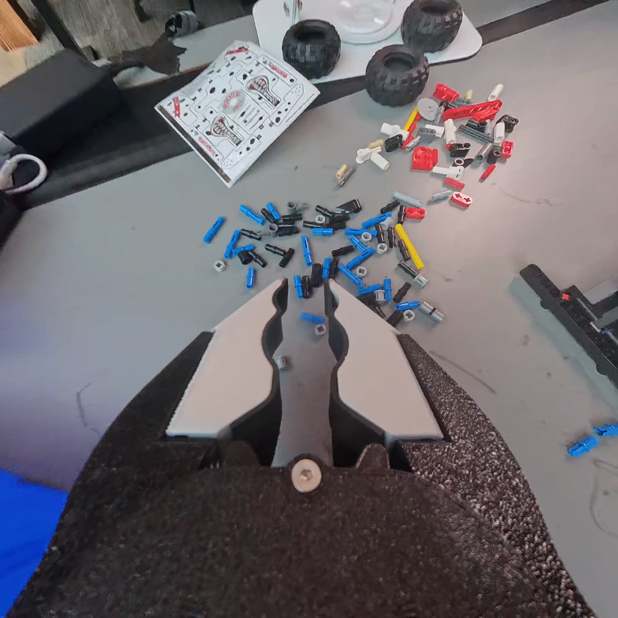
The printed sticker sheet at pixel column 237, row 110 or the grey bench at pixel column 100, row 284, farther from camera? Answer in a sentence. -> Of the printed sticker sheet at pixel column 237, row 110 and the grey bench at pixel column 100, row 284, the one farther from the camera is the printed sticker sheet.
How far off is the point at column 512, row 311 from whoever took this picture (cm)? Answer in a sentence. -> Measured from the camera, the point at column 512, row 311 is 17.7 centimeters away.
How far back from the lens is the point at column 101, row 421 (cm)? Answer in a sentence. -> The point at column 101, row 421 sits 16.1 centimeters from the camera.
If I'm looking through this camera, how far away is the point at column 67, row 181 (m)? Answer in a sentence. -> The estimated depth of the point at column 67, row 181 from the camera is 0.228 meters.
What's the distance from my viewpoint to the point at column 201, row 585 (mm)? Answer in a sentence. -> Measured from the camera, the point at column 201, row 585 is 39 millimeters away.
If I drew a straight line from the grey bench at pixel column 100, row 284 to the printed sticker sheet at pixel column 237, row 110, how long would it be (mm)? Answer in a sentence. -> Going straight from the grey bench at pixel column 100, row 284 to the printed sticker sheet at pixel column 237, row 110 covers 183 millimeters.
